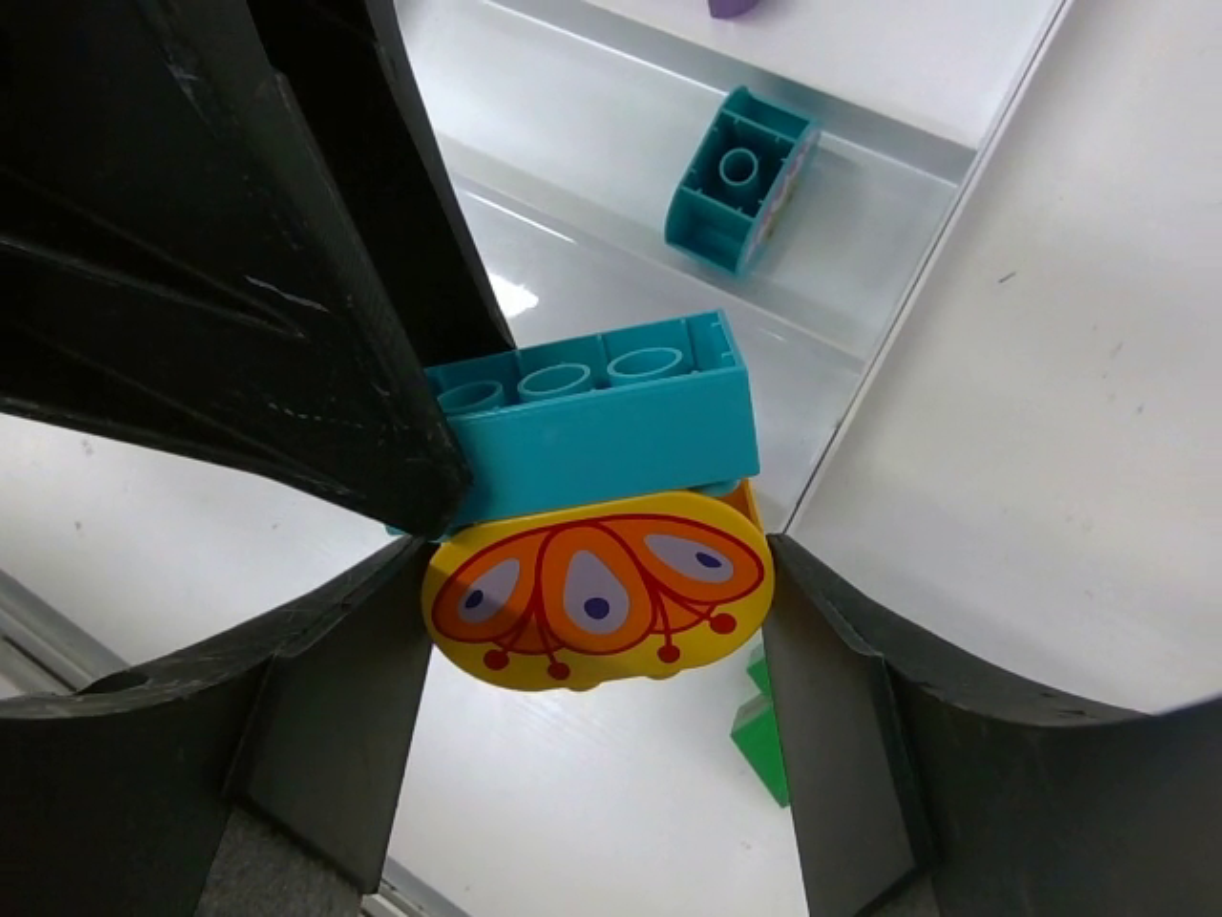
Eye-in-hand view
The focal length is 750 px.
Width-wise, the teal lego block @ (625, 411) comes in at 1.8in.
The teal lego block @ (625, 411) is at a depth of 4.6in.
